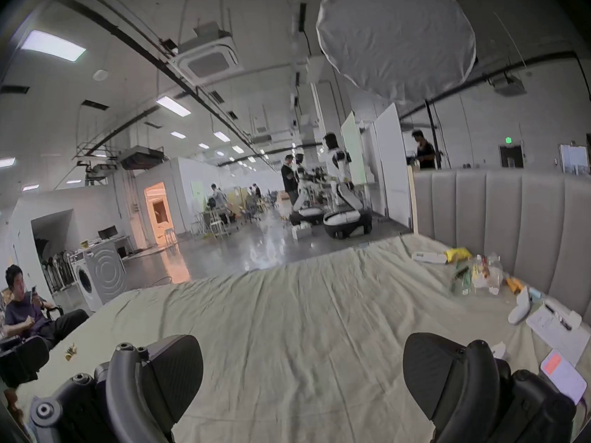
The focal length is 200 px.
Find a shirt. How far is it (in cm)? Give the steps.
Location: (290, 181)
Edge pixels: (286, 165), (291, 191)
Apparent size = √((291 − 286)² + (191 − 165)²) = 26 px
Real size ≈ 61.9 cm
Distance = focal length × real size / apparent size = 200 × 61.9 / 26 = 476.2 cm
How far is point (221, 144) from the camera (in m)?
6.769
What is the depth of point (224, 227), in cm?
524.0
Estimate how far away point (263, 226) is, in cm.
530.9
